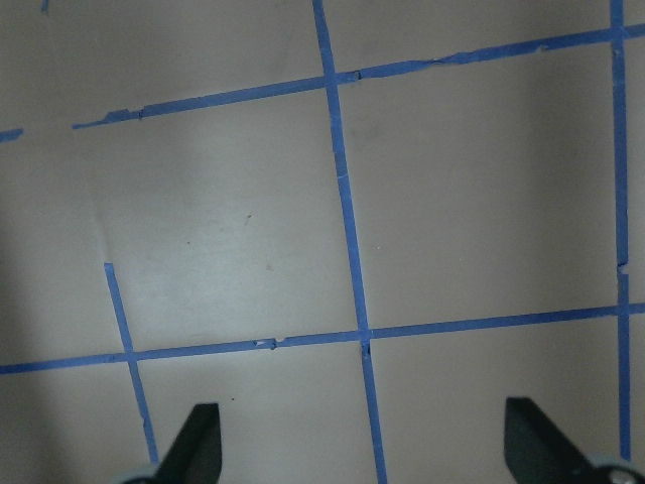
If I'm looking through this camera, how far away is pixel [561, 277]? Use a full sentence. Pixel [561, 277] lies at roughly 43.0 centimetres from the camera.
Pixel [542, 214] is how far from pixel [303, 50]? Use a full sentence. Pixel [303, 50] and pixel [542, 214] sit about 25.7 centimetres from each other.
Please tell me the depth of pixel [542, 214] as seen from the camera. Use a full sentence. In this image, the depth of pixel [542, 214] is roughly 42.0 centimetres.
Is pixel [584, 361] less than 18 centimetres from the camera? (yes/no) No.
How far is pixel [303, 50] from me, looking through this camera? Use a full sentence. The camera is separated from pixel [303, 50] by 41.1 centimetres.
